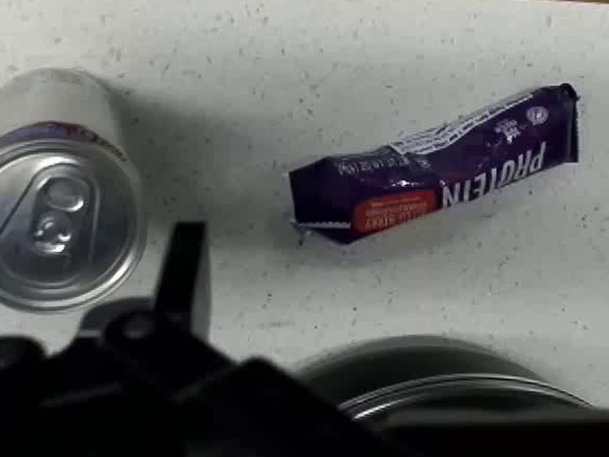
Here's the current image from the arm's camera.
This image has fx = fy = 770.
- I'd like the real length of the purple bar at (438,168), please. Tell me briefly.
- Around 14.0 cm, longest side.
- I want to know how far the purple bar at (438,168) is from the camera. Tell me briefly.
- Roughly 34.2 cm.
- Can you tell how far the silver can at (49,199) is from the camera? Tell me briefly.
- It's 21.8 cm away.
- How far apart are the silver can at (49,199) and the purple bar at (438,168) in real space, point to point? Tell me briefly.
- Around 18.5 cm, point to point.
